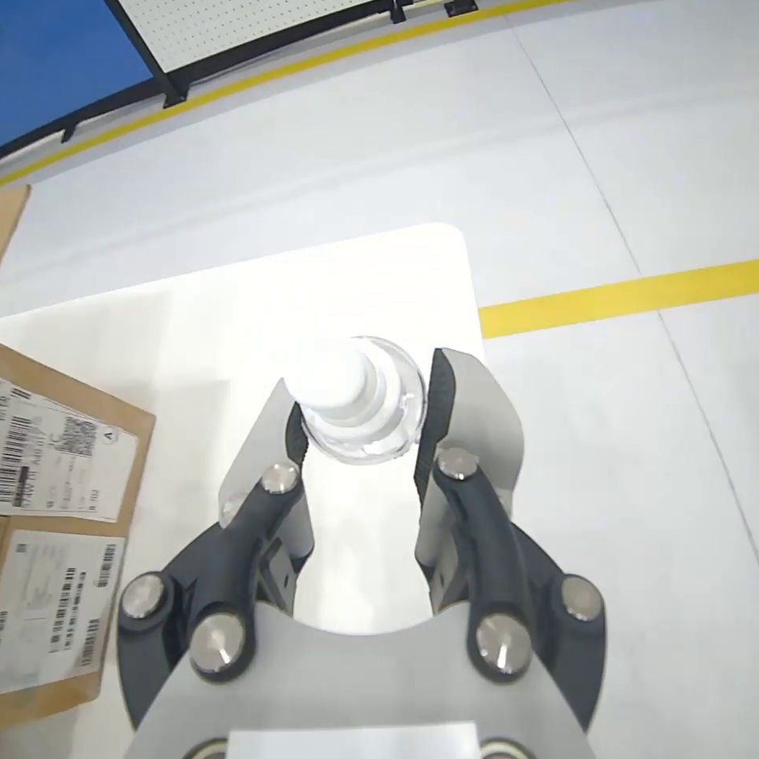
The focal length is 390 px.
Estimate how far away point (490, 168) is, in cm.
127.6
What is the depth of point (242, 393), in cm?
35.2
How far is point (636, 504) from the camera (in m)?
0.75
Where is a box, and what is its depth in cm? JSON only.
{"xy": [10, 467], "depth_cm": 23.6}
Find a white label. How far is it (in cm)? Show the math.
Location: (56, 586)
Edge pixels: (37, 685), (64, 534)
Size in pixels = sqrt((64 - 37)^2 + (685 - 534)^2) = 153 px
Physical size: about 9.9 cm
Depth = focal length * physical size / size in pixels = 390 * 9.9 / 153 = 25.2 cm
